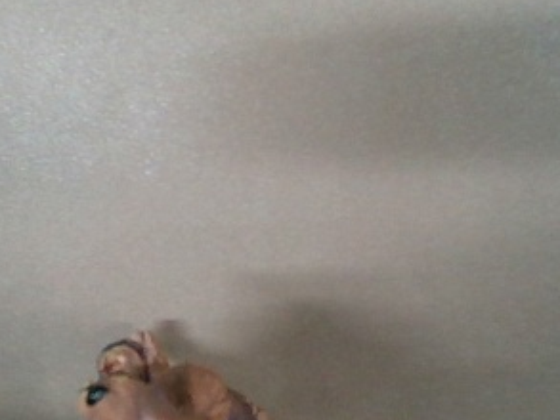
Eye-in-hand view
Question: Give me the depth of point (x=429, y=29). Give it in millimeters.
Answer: ~174 mm

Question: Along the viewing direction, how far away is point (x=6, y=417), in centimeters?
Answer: ~19.3 cm

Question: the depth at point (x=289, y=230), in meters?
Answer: ~0.182 m

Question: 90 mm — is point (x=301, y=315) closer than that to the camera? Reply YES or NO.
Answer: NO

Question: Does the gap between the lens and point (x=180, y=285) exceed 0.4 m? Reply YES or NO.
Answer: NO

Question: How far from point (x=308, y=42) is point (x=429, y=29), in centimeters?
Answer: ~2.7 cm

